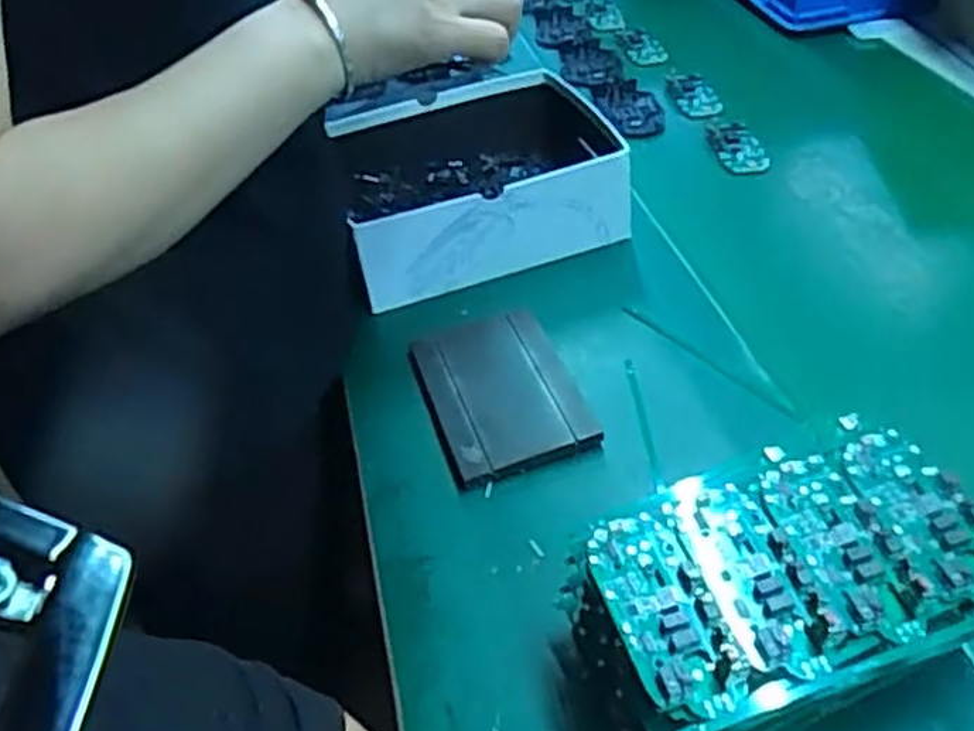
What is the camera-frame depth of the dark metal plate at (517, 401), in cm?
65.6
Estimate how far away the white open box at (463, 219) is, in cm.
80.8
